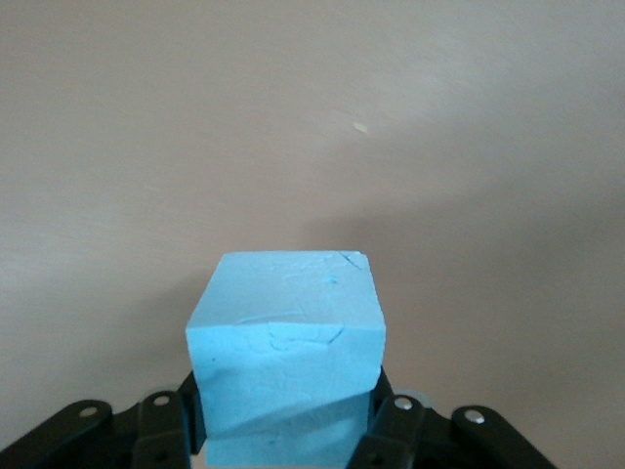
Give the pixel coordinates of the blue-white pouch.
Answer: The camera can't see the blue-white pouch from here.
Depth of the blue block from the viewer? No need to be exact.
Answer: About 12cm.
depth of the spot at 20,235
No need to be exact.
Answer: The spot at 20,235 sits about 24cm away.
